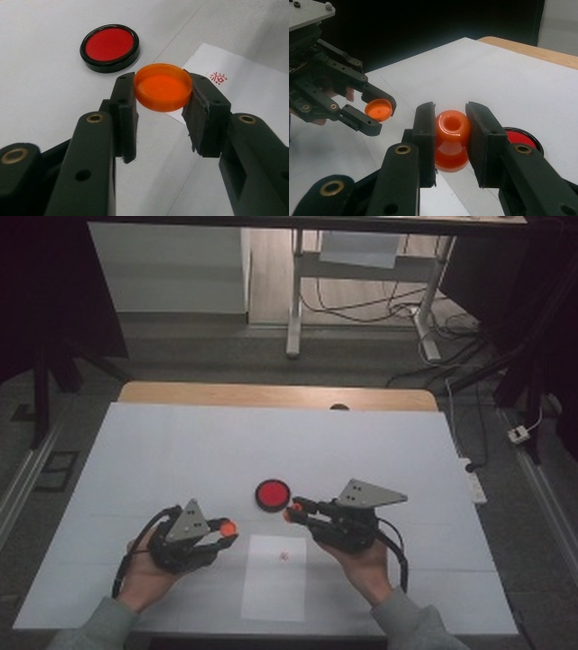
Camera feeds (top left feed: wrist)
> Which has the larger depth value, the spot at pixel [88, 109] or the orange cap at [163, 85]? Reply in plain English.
Between the orange cap at [163, 85] and the spot at pixel [88, 109], the one that lies farther from the camera is the spot at pixel [88, 109].
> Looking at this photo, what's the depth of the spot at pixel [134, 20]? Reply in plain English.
The depth of the spot at pixel [134, 20] is 263 mm.
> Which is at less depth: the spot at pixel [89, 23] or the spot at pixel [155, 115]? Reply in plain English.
Of the spot at pixel [89, 23] and the spot at pixel [155, 115], the lower depth value goes to the spot at pixel [155, 115].
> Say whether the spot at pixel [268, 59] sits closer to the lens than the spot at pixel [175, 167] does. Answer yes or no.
No
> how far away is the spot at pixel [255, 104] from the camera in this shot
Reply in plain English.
Measured from the camera, the spot at pixel [255, 104] is 180 mm away.
